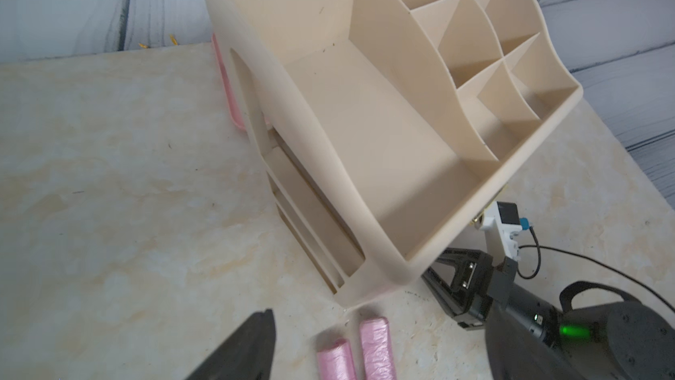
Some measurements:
the pink roll at (x=335, y=359) along-axis offset from the jaw tips (inches) = 4
the pink roll at (x=335, y=359) L/R of the jaws = left
the pink roll at (x=335, y=359) offset above or below gripper aim (wrist camera) (inches; count up as positive) = -8
